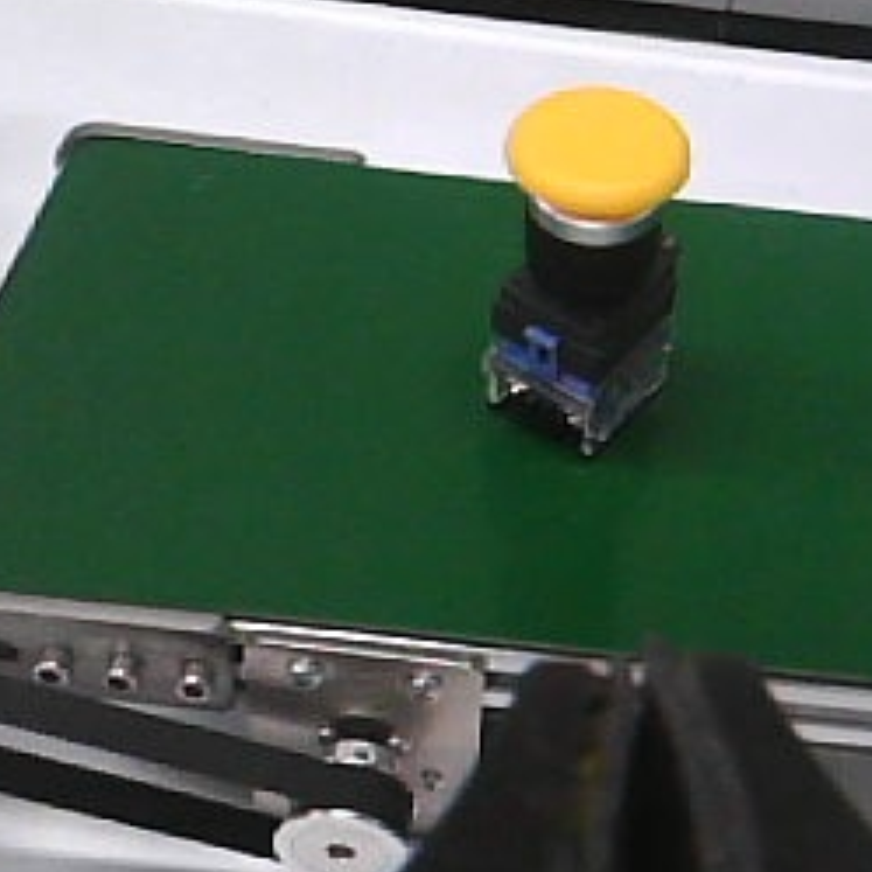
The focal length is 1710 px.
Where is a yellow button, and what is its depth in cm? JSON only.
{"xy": [600, 155], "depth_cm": 33.3}
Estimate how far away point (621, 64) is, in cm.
60.5
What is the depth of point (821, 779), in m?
0.099
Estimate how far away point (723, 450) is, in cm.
38.7
